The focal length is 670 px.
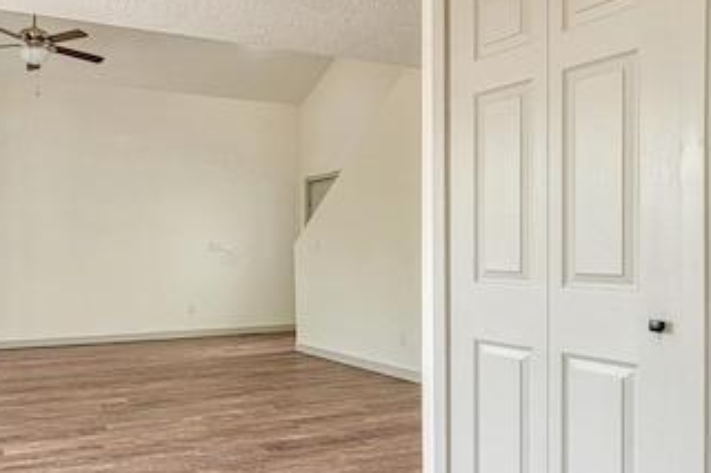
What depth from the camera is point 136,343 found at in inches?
302

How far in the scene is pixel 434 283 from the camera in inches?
90.5

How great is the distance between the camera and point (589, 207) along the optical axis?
186cm

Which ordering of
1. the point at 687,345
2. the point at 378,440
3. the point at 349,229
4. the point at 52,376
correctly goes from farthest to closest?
the point at 349,229 → the point at 52,376 → the point at 378,440 → the point at 687,345

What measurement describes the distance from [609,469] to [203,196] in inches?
288

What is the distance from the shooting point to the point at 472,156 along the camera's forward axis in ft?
7.20

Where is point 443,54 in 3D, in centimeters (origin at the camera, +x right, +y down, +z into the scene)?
(26, -58, 229)

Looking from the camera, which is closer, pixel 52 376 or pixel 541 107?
pixel 541 107

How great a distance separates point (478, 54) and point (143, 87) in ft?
22.2

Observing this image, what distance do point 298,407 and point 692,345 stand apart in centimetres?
340

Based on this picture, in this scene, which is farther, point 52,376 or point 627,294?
point 52,376

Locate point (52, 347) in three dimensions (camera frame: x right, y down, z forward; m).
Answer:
(-3.47, 1.27, 7.10)

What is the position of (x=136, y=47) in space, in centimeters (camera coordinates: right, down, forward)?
(-253, -216, 750)

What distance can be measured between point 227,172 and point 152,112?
1.24 m

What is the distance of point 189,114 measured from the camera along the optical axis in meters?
8.49

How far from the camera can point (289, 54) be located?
849cm

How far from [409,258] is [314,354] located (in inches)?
70.0

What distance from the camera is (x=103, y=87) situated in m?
7.83

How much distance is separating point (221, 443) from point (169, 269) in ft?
15.7

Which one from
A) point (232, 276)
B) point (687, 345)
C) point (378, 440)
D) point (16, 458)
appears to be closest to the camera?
point (687, 345)

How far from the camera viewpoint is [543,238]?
1967mm

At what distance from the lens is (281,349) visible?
7.44 m

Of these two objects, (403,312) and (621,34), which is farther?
(403,312)
